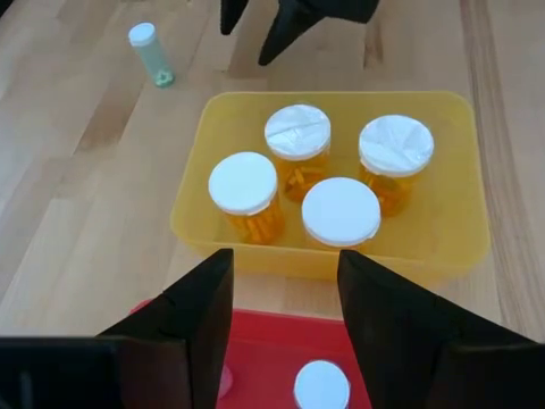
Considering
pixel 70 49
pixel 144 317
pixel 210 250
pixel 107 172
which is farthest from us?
pixel 70 49

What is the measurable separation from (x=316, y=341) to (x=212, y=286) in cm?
16.7

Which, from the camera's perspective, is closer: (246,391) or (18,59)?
(246,391)

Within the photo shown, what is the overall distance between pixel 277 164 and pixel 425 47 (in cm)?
22.9

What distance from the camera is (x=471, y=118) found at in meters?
0.24

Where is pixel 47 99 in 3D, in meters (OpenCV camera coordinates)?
(-0.267, -0.124, 0.419)

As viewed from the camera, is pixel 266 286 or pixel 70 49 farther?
pixel 70 49

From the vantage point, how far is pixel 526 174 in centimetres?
29.5

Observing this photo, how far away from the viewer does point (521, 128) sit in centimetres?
31.7

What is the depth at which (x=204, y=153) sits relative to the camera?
0.881 ft

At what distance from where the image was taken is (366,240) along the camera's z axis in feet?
0.69

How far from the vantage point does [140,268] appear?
0.967 feet

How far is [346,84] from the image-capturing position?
36.7 centimetres

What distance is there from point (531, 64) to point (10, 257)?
0.51 meters

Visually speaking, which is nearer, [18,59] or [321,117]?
[321,117]

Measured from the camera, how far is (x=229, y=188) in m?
0.24

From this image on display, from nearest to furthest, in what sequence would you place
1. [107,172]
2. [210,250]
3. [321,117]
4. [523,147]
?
1. [210,250]
2. [321,117]
3. [523,147]
4. [107,172]

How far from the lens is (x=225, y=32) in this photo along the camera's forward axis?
1.207 feet

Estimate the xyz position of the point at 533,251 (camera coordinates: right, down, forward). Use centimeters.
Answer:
(18.1, 3.3, 26.4)

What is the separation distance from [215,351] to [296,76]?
0.34m

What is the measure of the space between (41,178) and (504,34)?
484 mm

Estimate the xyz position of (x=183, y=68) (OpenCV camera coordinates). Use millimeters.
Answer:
(-102, -154, 413)

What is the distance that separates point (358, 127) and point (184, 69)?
226 millimetres
